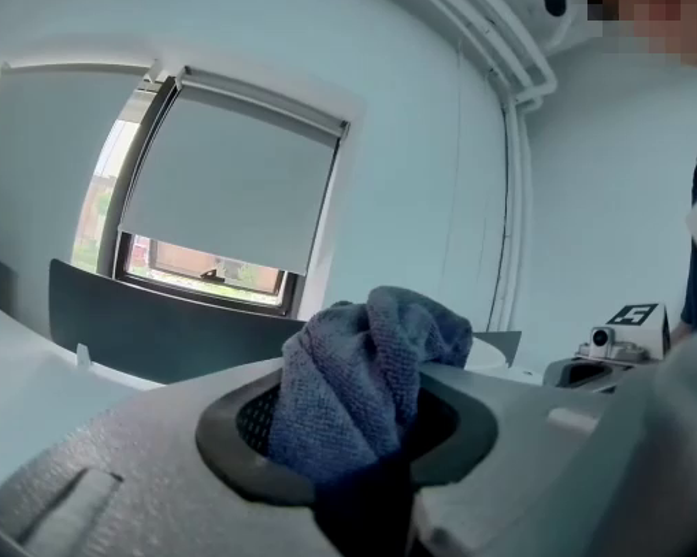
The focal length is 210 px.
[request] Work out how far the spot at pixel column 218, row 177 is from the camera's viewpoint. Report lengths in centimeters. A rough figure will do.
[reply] 61 cm
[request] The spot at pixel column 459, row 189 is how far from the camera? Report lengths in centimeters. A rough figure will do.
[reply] 86 cm
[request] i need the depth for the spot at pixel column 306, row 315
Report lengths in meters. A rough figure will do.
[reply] 0.73 m
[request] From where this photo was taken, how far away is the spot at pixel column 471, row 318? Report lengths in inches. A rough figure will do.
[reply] 40 in
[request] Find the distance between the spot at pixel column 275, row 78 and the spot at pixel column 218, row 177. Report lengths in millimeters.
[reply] 426 mm
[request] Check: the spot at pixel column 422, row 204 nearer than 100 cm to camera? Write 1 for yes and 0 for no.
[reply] 1
